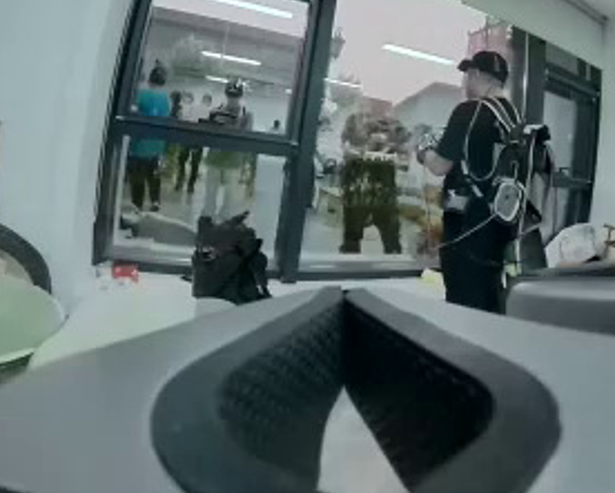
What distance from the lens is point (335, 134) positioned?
169.1 centimetres

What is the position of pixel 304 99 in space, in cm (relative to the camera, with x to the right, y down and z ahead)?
(-2.6, -70.5, 152.2)

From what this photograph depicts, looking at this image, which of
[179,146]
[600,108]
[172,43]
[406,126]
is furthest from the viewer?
[600,108]

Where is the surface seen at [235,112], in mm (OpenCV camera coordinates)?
(-361, -621, 1513)

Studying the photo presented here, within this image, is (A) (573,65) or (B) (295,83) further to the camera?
(A) (573,65)

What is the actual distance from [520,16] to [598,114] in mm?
1382

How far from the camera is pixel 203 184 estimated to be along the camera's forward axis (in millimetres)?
1658

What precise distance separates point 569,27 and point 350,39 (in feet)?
6.515

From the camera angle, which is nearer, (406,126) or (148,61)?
(148,61)

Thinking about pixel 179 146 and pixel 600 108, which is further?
pixel 600 108

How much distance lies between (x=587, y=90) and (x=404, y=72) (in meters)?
1.926

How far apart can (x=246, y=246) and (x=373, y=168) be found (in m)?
0.828

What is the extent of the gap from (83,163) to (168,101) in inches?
19.48

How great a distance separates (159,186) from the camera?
1.614 meters

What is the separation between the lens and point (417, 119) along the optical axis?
1795 mm

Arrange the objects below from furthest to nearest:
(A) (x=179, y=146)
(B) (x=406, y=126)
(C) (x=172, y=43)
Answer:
1. (B) (x=406, y=126)
2. (A) (x=179, y=146)
3. (C) (x=172, y=43)

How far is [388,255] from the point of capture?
2047 millimetres

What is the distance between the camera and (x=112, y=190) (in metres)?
1.526

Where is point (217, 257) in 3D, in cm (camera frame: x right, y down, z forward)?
(-38.2, 5.6, 146.8)

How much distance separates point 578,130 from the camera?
7.426ft

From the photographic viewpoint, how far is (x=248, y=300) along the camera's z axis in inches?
54.05

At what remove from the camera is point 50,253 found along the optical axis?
3.927 feet

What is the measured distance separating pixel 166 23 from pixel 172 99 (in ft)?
1.210
